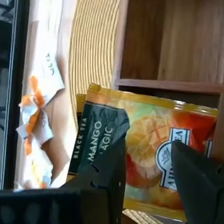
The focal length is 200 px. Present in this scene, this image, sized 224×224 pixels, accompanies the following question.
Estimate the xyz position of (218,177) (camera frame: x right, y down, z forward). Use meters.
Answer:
(0.035, 0.022, 0.063)

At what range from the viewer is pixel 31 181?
14.22 inches

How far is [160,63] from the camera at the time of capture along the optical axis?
6.23 inches

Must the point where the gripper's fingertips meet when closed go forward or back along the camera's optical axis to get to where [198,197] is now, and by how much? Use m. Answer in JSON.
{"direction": "back", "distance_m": 0.037}

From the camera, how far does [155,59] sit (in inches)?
6.13

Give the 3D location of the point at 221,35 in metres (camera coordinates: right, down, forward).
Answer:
(0.071, -0.050, 0.124)

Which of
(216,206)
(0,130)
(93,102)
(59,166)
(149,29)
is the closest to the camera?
(216,206)

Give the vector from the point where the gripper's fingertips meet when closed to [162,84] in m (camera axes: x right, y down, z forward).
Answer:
(0.007, -0.036, 0.004)

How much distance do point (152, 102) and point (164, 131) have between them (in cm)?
1.7

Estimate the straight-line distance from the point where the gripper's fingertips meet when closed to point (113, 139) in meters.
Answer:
0.02

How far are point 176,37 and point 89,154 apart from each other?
0.350 feet

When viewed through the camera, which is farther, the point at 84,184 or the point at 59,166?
the point at 59,166

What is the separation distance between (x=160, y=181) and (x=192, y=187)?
2.7 cm

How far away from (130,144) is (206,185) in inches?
1.90

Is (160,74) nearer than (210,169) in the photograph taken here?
No

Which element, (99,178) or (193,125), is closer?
(99,178)

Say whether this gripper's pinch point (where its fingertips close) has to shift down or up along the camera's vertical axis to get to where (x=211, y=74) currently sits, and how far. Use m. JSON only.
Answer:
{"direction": "up", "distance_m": 0.045}

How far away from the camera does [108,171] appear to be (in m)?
0.07

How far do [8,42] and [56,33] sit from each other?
2582 millimetres

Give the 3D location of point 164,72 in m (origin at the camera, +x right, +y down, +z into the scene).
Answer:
(0.041, -0.031, 0.155)

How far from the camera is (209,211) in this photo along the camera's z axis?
0.06 metres

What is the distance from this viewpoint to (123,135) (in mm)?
109

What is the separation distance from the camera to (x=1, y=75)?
312.0cm

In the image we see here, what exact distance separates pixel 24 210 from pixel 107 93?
0.09 meters

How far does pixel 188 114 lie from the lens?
99mm

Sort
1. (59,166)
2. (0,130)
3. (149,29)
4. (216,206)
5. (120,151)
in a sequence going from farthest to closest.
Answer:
1. (0,130)
2. (59,166)
3. (149,29)
4. (120,151)
5. (216,206)

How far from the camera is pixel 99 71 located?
0.22m
